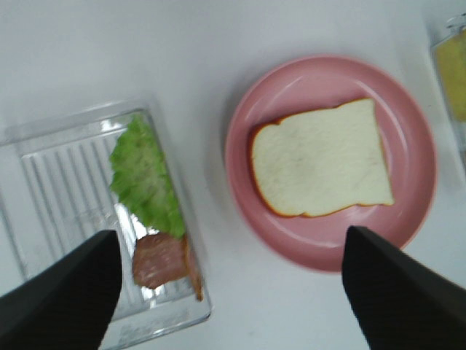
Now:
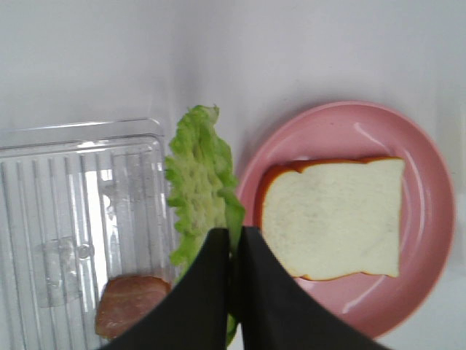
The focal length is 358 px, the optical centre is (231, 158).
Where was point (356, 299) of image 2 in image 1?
hidden
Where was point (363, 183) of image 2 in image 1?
[339, 124]
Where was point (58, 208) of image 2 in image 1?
[84, 186]
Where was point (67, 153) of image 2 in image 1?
[81, 141]
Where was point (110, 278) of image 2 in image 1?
[137, 237]
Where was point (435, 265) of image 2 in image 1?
[422, 189]
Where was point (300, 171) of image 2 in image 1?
[278, 124]
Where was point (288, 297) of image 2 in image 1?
on the gripper
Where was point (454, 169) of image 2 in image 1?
[430, 102]
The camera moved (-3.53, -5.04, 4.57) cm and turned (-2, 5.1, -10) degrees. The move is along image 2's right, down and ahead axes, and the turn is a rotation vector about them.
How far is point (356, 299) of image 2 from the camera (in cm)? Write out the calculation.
Same point in image 1: hidden, so can't triangulate
Depth by eye ≈ 33.6 cm
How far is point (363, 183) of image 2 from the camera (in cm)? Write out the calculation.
Same point in image 1: (339, 124)
Lens distortion: small
Without the rotation = (339, 124) rotated by (2, -5.1, 10) degrees = (311, 129)
Disparity in y = 129 - 183 = -54 px
Pixels from centre = 129 - 158 = -29 px
Depth = (focal length * move down - pixels from centre * move ahead) / disparity = (358 * (-5.04) - (-29) * 4.57) / (-54) = (-1804.32 - (-132.53)) / (-54) = -1671.79 / (-54) = 31.0 cm
